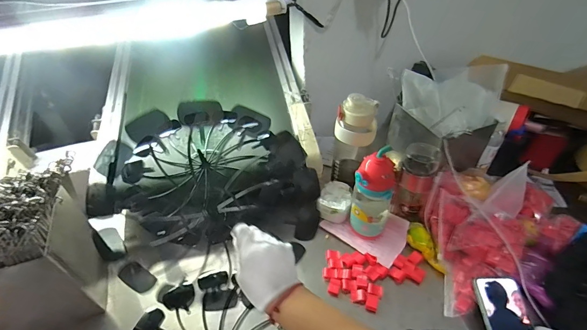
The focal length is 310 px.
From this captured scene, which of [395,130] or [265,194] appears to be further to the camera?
[395,130]

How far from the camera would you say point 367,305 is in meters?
0.565

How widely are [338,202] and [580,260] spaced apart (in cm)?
44.3

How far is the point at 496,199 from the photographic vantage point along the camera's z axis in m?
0.621

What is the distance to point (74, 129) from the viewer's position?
1107mm

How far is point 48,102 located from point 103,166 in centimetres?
57.3

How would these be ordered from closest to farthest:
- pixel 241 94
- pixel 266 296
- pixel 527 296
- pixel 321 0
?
pixel 266 296 < pixel 527 296 < pixel 321 0 < pixel 241 94

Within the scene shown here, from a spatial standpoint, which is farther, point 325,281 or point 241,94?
point 241,94

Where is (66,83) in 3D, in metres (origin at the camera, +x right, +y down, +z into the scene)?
(-0.745, -0.269, 1.030)

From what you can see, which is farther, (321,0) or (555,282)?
(321,0)

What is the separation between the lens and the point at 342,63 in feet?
2.885

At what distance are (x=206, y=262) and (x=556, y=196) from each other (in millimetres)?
810

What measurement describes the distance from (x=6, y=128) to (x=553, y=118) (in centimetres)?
130.6

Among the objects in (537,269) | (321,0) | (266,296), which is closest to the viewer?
(266,296)

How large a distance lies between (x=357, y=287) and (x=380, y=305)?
0.168ft

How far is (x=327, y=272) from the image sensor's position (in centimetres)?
61.6

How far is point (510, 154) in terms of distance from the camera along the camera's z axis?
767 mm

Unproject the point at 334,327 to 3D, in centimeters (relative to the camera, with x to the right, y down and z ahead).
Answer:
(5.0, 19.5, 37.9)

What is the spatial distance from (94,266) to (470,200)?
0.732 m

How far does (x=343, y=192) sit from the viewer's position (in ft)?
2.371

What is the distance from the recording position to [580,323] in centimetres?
51.6

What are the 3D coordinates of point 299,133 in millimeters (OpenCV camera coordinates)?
(14, -74, 730)

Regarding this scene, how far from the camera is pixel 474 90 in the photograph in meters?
0.655
